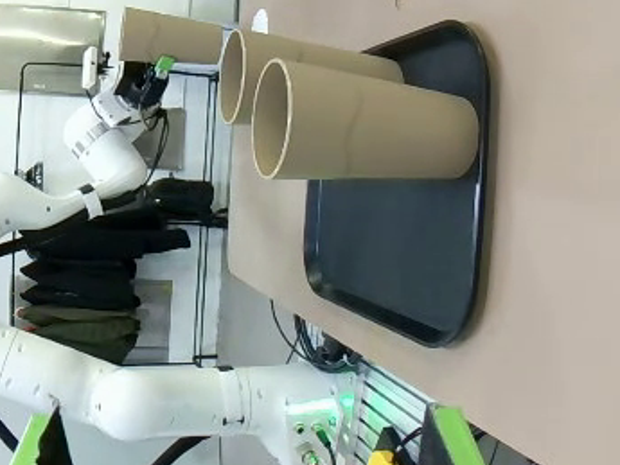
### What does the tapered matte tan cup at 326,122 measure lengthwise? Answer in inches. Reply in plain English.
7 in, roughly.

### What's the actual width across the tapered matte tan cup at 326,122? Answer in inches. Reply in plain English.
Something like 3 in.

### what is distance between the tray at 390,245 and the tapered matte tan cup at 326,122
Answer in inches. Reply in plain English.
approx 9 in

